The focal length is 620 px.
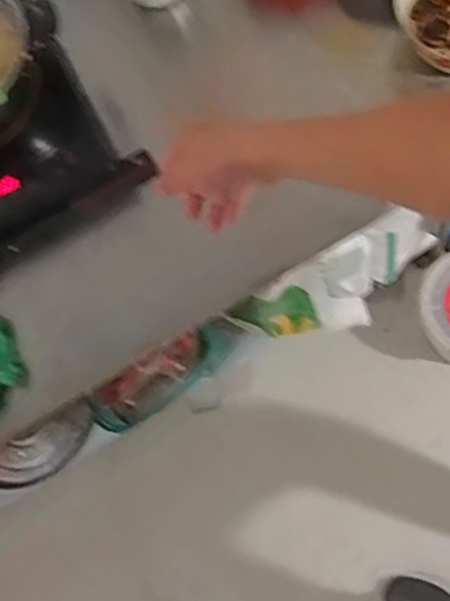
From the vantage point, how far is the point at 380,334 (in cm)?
150.7

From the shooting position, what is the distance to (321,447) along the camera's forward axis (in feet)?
5.568

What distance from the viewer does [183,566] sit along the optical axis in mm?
1454

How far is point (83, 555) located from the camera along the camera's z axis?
62.17 inches

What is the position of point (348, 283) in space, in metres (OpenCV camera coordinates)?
(0.225, -0.033, 1.111)

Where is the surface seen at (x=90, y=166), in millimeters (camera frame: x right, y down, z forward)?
(-168, -174, 810)

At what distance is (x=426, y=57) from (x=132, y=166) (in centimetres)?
42.0

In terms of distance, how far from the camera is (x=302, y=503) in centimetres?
144.2

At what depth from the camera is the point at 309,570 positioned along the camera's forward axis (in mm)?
1375

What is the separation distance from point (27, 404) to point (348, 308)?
0.685 metres

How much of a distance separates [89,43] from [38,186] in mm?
341

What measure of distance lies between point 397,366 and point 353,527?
0.342 metres

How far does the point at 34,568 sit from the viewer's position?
5.105 ft

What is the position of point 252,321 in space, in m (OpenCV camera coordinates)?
(0.058, 0.033, 1.239)

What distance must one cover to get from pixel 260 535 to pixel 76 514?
0.434 metres

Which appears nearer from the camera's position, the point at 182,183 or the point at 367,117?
the point at 367,117

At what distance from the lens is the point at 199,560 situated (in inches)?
56.93

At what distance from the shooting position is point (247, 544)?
4.663 feet

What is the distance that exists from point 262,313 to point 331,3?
58.9 centimetres
